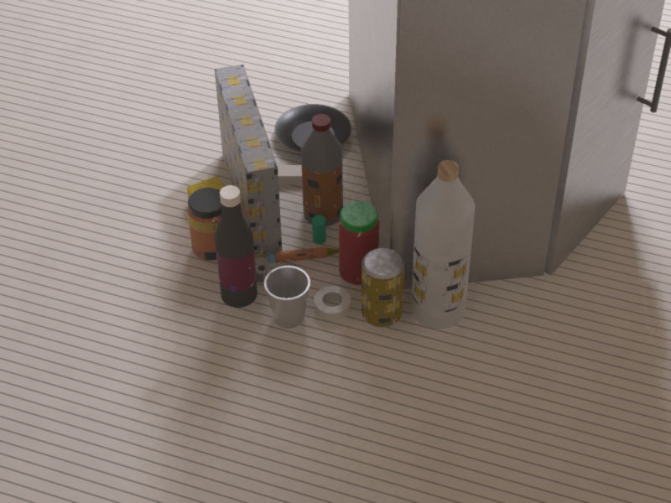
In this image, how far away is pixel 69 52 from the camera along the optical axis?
2.606 m

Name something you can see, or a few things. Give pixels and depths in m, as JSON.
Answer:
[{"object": "can", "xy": [382, 287], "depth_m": 2.030}, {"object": "jar", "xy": [356, 238], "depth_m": 2.081}]

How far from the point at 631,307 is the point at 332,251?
1.639 feet

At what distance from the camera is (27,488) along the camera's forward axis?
6.229 feet

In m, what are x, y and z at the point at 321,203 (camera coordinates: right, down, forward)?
(-0.023, -0.082, 2.222)

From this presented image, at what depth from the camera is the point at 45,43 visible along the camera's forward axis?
262.8 cm

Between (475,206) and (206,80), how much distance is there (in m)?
0.731

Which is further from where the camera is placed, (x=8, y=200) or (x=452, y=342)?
(x=8, y=200)

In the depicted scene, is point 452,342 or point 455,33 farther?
point 452,342

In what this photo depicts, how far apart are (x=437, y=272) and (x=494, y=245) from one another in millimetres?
151

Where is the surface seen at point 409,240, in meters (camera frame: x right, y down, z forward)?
(0.117, -0.018, 2.078)

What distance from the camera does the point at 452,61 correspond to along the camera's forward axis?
6.002 ft

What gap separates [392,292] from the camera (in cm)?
204.4

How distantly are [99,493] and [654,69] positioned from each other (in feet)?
4.469

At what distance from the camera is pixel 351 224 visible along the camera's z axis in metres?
2.070

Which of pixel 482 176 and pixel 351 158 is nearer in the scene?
pixel 482 176

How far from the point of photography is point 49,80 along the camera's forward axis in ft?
8.349

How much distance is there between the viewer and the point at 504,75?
1859 millimetres
